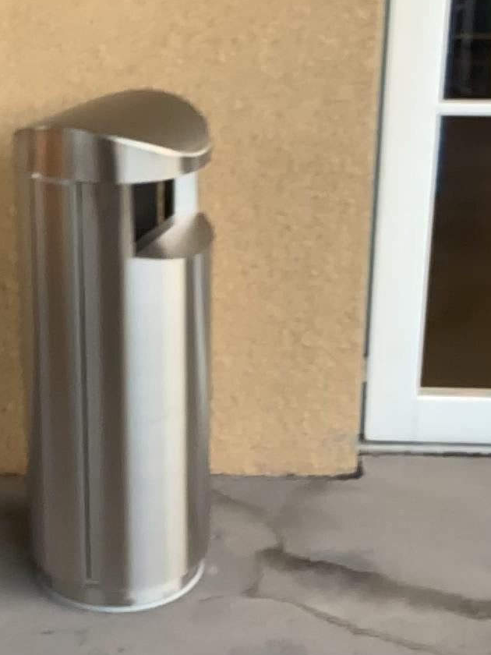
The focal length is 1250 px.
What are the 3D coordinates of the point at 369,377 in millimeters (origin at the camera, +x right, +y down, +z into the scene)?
(322, 127, 3322)

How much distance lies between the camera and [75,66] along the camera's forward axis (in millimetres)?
2827

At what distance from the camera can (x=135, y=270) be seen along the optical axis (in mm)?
2406

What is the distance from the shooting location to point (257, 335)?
3.08m

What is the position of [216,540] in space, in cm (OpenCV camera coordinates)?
(-7, 49, 296)

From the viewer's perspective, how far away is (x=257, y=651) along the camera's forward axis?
8.40 feet

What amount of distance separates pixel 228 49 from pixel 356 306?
76 cm

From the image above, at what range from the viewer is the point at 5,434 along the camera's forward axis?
125 inches

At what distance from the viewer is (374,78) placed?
2977mm

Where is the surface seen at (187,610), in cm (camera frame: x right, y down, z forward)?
(-12, 59, 268)

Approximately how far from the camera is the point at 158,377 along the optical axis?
2538mm

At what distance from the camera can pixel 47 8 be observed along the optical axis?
109 inches

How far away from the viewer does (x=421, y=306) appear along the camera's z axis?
13.3ft
